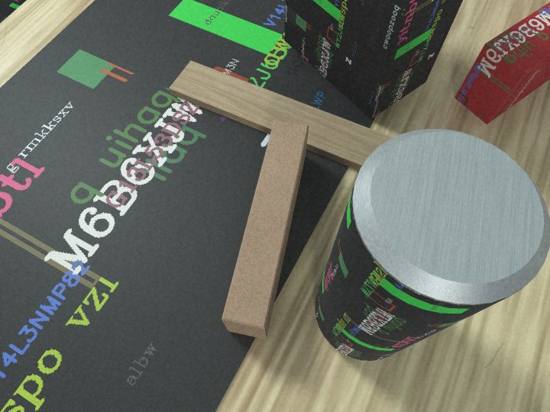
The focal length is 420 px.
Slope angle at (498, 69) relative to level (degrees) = 90
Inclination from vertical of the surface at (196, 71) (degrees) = 90
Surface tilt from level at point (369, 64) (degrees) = 90
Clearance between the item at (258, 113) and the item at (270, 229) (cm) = 0.5
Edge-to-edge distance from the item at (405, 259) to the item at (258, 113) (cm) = 5.7
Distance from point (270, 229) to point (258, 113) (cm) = 10.1
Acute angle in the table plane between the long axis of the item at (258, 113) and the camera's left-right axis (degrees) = 26
